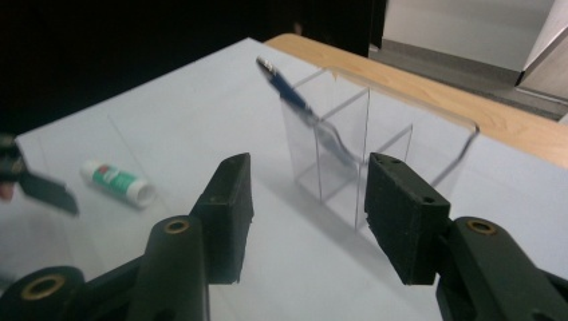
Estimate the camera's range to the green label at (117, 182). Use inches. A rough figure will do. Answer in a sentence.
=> It's roughly 12 in from the lens.
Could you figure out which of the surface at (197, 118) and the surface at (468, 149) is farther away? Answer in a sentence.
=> It's the surface at (197, 118).
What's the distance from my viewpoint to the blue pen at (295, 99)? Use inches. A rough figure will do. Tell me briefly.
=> Maybe 9 in.
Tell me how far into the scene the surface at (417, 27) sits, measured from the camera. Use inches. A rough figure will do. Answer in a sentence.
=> I'd say 63 in.
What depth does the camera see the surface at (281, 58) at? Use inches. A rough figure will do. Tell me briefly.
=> Approximately 20 in.
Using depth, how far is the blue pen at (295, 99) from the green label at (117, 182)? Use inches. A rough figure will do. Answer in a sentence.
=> That's roughly 8 in.
